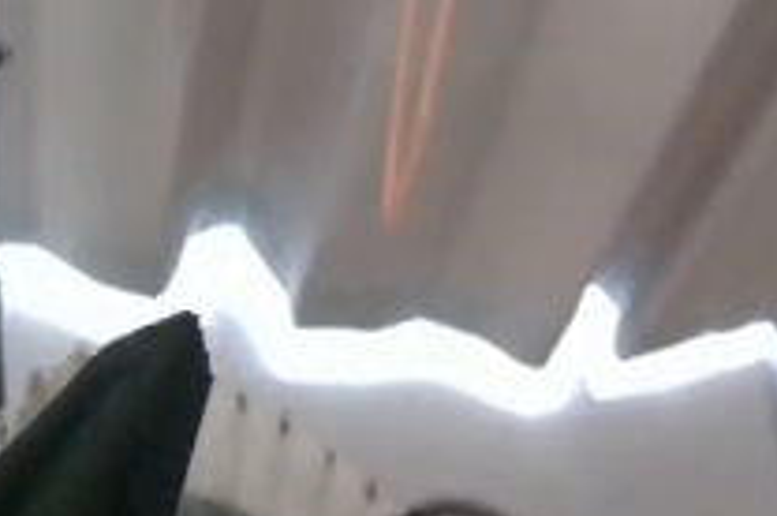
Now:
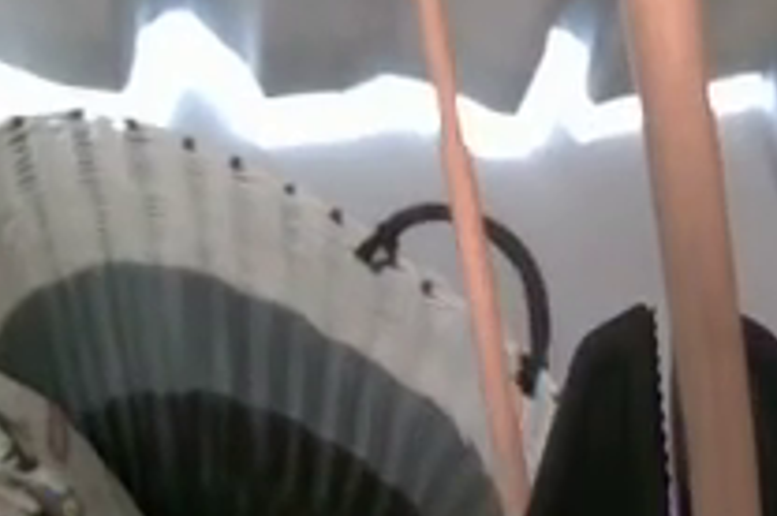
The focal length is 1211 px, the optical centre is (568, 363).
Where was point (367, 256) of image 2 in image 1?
out of view
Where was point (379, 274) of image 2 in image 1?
out of view
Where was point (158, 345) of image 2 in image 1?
out of view
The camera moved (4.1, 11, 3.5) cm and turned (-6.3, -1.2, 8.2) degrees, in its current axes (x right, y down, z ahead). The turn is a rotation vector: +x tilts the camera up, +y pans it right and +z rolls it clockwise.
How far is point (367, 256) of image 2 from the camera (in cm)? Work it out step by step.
Same point in image 1: out of view, so can't triangulate
Depth by eye ≈ 78.5 cm
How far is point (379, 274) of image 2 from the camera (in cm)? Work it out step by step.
Same point in image 1: out of view, so can't triangulate
Depth by eye ≈ 79.3 cm
